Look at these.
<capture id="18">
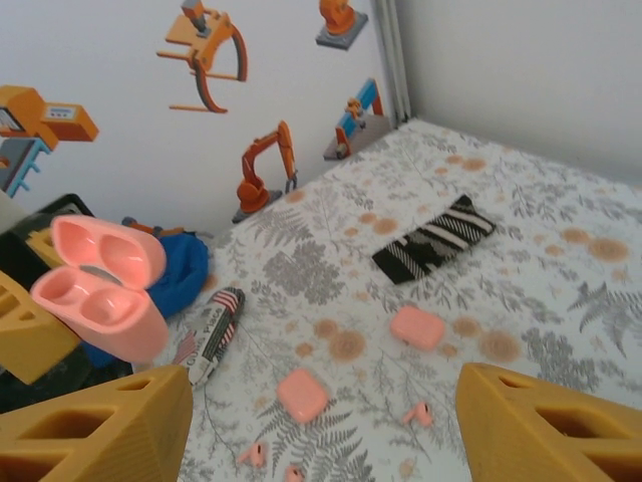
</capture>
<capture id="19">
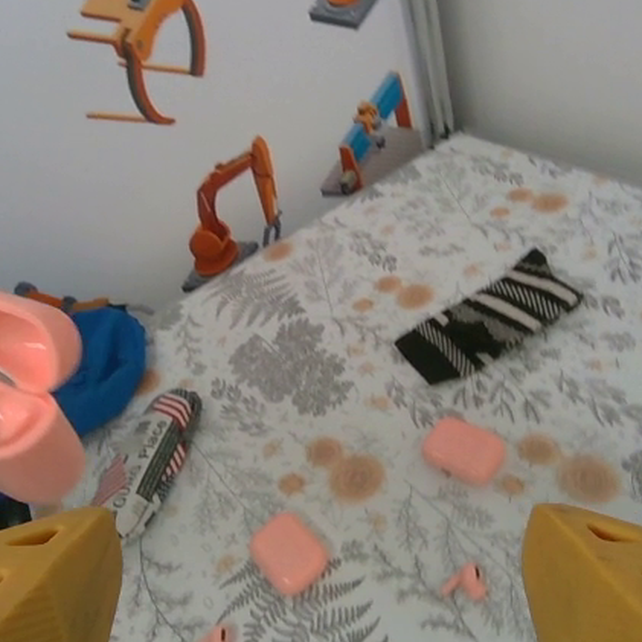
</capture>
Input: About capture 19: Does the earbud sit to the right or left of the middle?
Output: right
